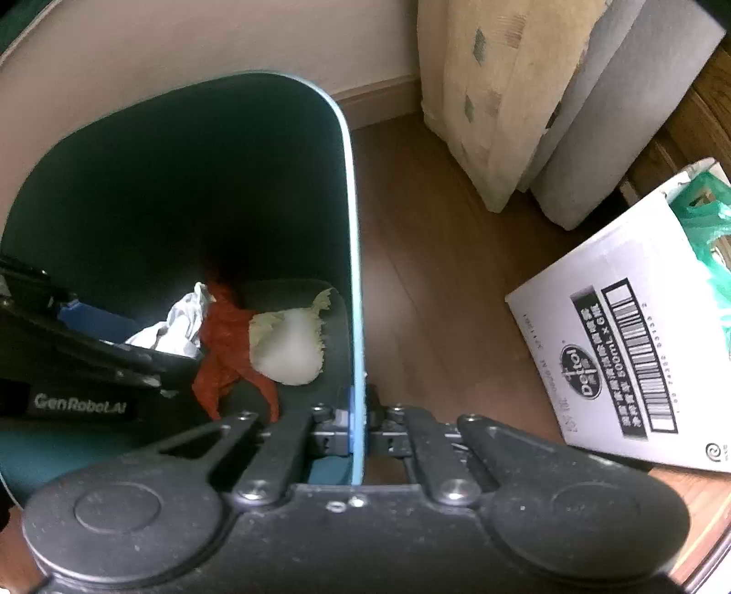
Find the depth of the spot at pixel (317, 101). Answer in a sentence.
Answer:
From where the picture was taken, the spot at pixel (317, 101) is about 0.102 metres away.
Find the depth of the white box located at (608, 329). Answer in a sentence.
Answer:
From where the picture was taken, the white box located at (608, 329) is about 0.188 metres away.
Find the depth of the spot at pixel (565, 220). Answer in a sentence.
Answer:
From where the picture was taken, the spot at pixel (565, 220) is about 0.319 metres away.
Find the depth of the spot at pixel (493, 133). Answer in a sentence.
Answer:
From where the picture was taken, the spot at pixel (493, 133) is about 0.243 metres away.
Find the depth of the spot at pixel (587, 352). Answer in a sentence.
Answer:
From where the picture was taken, the spot at pixel (587, 352) is about 0.218 metres away.
Find the depth of the spot at pixel (502, 403). Answer in a sentence.
Answer:
From where the picture was taken, the spot at pixel (502, 403) is about 0.303 metres away.
How long would a straight line from the white box located at (608, 329) to the spot at pixel (493, 133) be? Answer in a sentence.
Answer:
The vector from the white box located at (608, 329) to the spot at pixel (493, 133) has a length of 0.181 metres.
